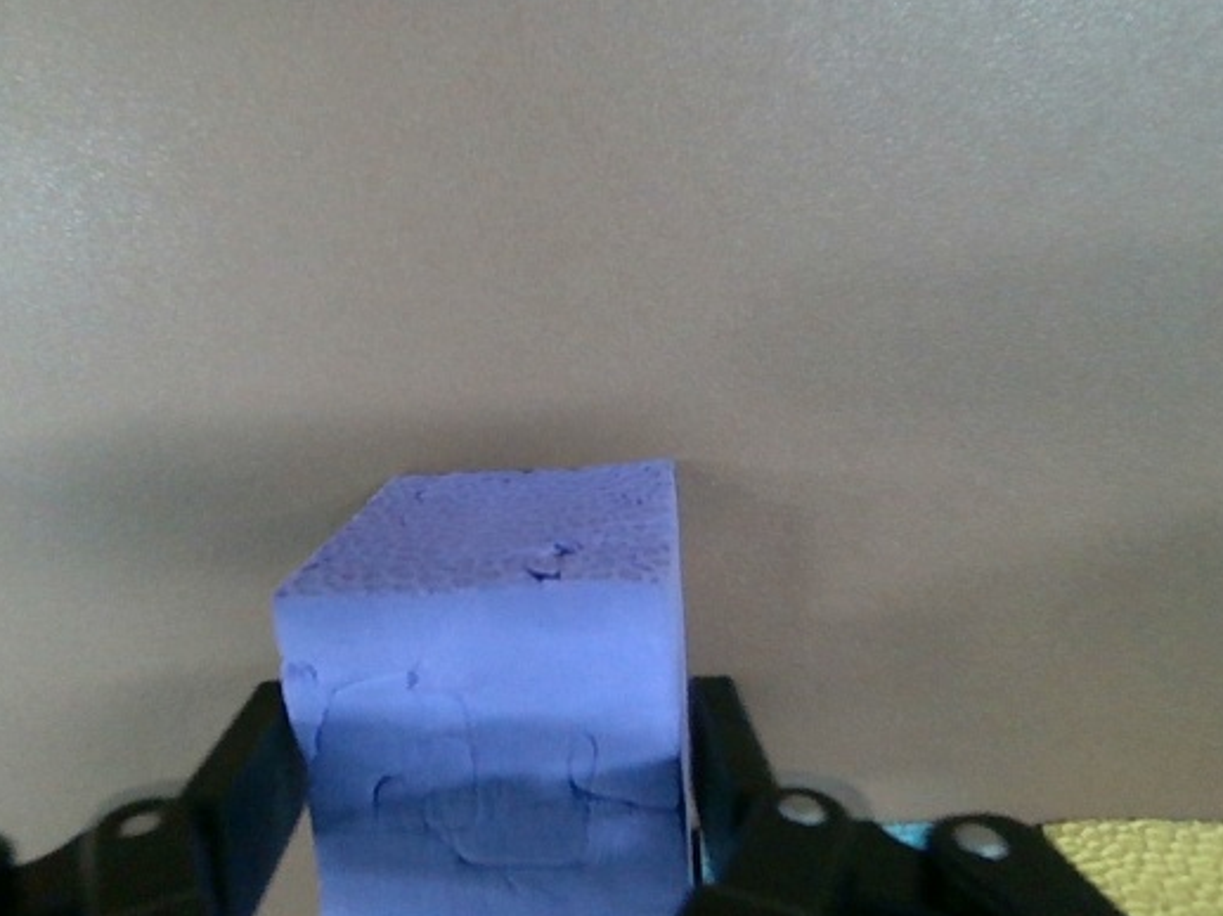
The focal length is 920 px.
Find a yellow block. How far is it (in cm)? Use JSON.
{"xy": [1186, 879], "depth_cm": 16.8}
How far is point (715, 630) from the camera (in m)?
0.188
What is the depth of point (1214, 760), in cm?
18.0
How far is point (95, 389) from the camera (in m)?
0.198
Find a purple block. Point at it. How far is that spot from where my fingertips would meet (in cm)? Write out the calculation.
Where the fingertips would meet: pixel (498, 709), depth ~ 16.4 cm
Purple block: pixel (483, 642), depth ~ 13.3 cm
Forward = object depth - fingertip depth = 13.3 - 16.4 = -3.1 cm
Right of the fingertips ~ 0.0 cm
Down from the fingertips ~ -2.1 cm
Straight-line distance = sqrt(forward**2 + right**2 + down**2) = sqrt((-3.1)**2 + 0.0**2 + (-2.1)**2) = 3.7 cm
